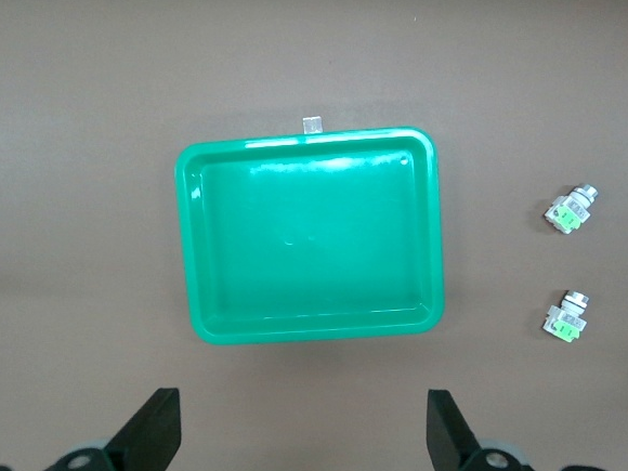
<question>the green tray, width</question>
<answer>Around 329 mm.</answer>
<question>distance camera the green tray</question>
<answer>Around 564 mm.</answer>
